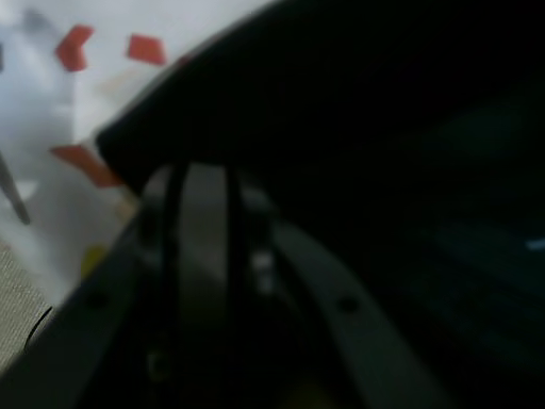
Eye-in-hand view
Looking through the camera, the spot at (482, 115) is about 5.5 in away.
As the crow flies, the spot at (215, 241) to the spot at (463, 254) is 3.0 in.
Of the spot at (215, 241) and the spot at (497, 294), the one sitting further away is the spot at (497, 294).
The spot at (463, 254) sits 5.8 in from the camera.
Measured in 3D, the distance from the spot at (72, 247) to the spot at (497, 294) is 4.3 in.
The camera sees the spot at (170, 49) at a depth of 6.1 in.
The estimated depth of the spot at (80, 199) from the camera is 6.1 in.
The spot at (72, 247) is at a depth of 6.1 in.
